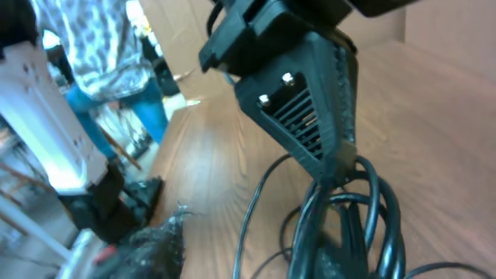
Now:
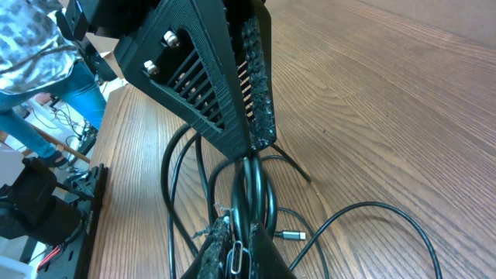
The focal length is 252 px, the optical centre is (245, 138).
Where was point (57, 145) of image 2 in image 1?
[116, 147]
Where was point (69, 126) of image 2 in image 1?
[128, 132]
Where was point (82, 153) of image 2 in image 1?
[134, 158]
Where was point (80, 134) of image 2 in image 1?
[135, 140]
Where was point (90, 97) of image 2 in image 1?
[154, 110]
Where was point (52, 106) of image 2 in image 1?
[118, 112]
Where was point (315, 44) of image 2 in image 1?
[378, 93]
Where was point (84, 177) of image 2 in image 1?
[143, 185]
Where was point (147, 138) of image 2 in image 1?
[202, 159]
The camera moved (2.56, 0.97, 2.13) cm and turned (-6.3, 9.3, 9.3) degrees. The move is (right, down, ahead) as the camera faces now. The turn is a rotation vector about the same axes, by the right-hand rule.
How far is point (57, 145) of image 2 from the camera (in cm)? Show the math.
Match in image 1: (116, 147)
Lens distortion: small
Corrected for the turn = (116, 147) rotated by (6.3, -9.3, -9.3) degrees = (61, 145)
Shift in x = 61 - 57 = 4 px, too small to triangulate
Depth ~ 192.7 cm
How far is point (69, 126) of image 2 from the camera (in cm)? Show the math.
Match in image 1: (128, 132)
Lens distortion: small
Corrected for the turn = (128, 132) rotated by (6.3, -9.3, -9.3) degrees = (71, 127)
Shift in x = 71 - 69 = 2 px, too small to triangulate
Depth ~ 243.5 cm
